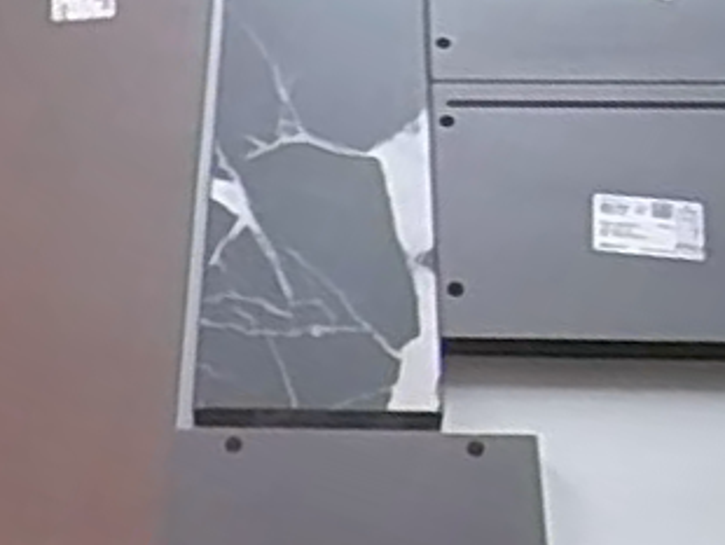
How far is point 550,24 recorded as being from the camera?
2.949 feet

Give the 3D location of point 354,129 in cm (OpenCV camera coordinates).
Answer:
(-0.5, -8.6, 83.6)

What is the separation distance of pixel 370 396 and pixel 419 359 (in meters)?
0.04

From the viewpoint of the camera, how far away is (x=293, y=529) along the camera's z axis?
2.255 feet

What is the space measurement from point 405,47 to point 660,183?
0.590 ft

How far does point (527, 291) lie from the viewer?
782 millimetres

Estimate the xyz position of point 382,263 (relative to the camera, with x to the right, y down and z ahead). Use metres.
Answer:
(0.011, -0.005, 0.782)

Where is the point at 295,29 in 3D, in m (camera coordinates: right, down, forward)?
(-0.043, -0.156, 0.886)

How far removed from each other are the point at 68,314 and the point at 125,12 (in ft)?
0.75

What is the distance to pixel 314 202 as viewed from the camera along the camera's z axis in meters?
0.81

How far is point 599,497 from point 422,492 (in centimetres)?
8.8

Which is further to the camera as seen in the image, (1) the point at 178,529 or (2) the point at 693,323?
(2) the point at 693,323

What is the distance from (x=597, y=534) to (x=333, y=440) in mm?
138

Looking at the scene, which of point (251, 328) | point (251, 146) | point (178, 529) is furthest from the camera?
point (251, 146)

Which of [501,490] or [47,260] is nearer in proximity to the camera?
[501,490]

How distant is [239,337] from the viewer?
754 mm

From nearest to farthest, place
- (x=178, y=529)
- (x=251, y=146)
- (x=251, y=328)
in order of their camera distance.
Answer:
(x=178, y=529), (x=251, y=328), (x=251, y=146)

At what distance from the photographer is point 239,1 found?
900 mm

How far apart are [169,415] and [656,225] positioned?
0.978 feet

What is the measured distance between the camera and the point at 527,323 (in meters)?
0.77

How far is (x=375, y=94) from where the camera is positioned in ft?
2.79

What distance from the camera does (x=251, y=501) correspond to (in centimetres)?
69.6
